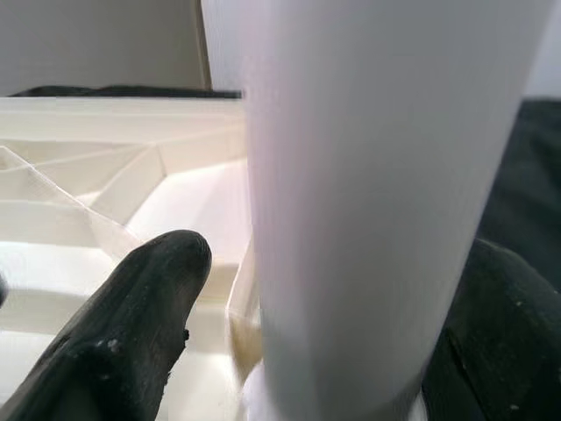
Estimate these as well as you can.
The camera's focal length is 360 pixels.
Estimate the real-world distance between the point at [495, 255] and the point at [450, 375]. ~2.3 centimetres.
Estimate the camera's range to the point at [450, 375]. ~6.4 centimetres.
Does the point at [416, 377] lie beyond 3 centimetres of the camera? Yes.
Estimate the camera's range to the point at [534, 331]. ~5.4 centimetres.
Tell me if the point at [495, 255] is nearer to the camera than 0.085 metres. Yes.
